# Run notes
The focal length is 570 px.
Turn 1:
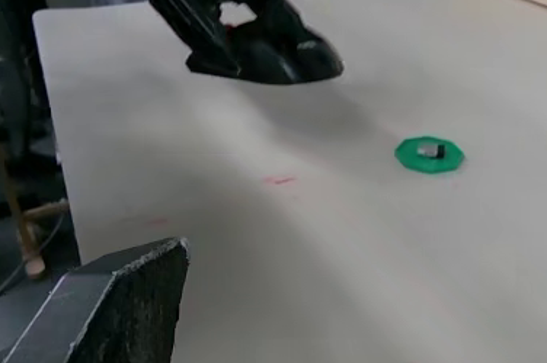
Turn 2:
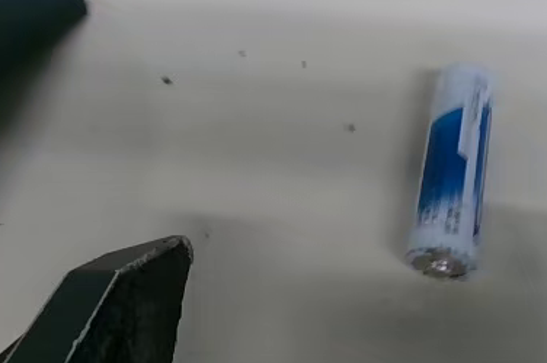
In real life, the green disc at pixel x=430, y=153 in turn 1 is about 5 cm long.
